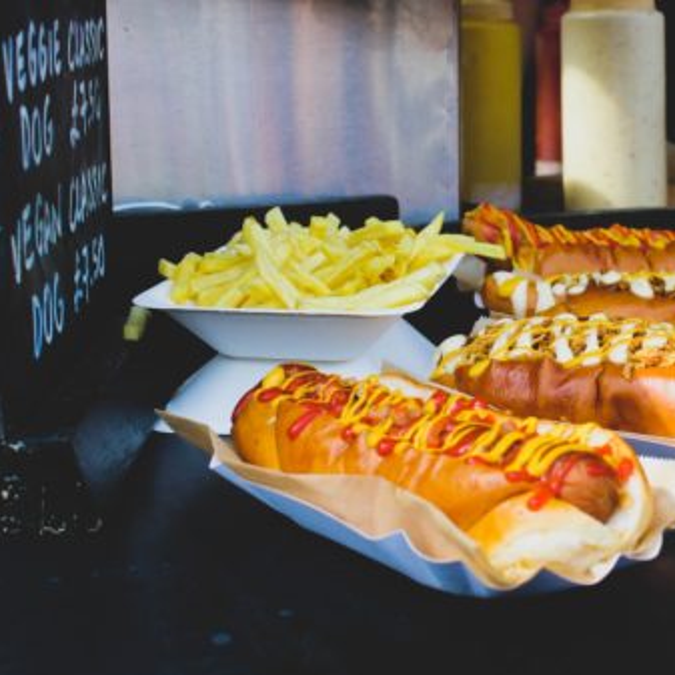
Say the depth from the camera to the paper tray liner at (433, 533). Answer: 0.830 m.
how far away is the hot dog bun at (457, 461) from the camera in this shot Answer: 0.858 m.
